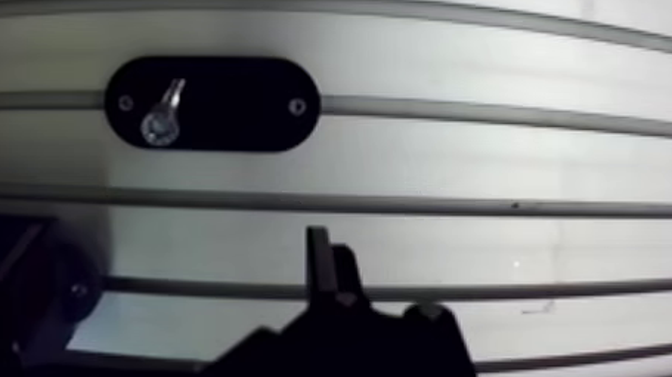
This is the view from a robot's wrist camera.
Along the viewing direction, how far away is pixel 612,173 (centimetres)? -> The camera is 30.1 cm from pixel 612,173.
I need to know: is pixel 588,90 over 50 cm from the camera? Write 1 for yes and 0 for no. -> 0
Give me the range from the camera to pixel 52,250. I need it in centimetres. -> Estimated at 26.7 cm.
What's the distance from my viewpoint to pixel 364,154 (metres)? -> It's roughly 0.285 m from the lens.
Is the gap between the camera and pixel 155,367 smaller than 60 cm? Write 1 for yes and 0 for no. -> 1
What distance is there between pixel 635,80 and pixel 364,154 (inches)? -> Close to 6.5 in.
